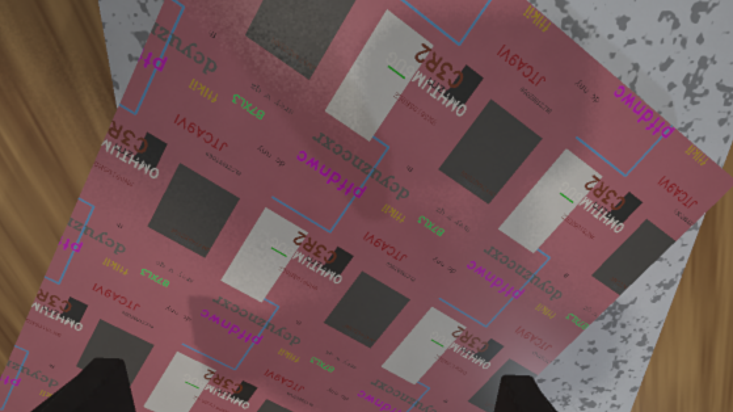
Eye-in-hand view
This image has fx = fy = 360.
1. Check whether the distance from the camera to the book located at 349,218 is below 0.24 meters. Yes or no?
Yes
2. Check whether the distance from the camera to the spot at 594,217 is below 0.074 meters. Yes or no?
No
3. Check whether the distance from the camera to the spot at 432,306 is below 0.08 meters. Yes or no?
No
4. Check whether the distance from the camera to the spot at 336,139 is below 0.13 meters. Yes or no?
Yes
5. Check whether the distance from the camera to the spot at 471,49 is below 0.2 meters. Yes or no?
Yes
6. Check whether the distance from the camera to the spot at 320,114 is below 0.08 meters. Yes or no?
No
